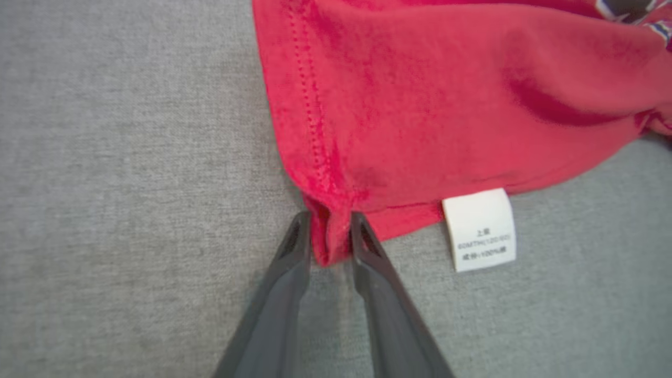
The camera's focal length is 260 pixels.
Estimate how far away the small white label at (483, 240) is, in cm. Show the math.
Physical size ~ 3.1 cm
Edges: (474, 194), (489, 267)
Apparent size = sqrt((489 - 474)**2 + (267 - 194)**2) = 75 px
Depth = focal length * physical size / apparent size = 260 * 3.1 / 75 = 10.7 cm
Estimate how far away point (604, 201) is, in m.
0.13
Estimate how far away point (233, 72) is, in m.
0.11
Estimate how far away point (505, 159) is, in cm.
10.8
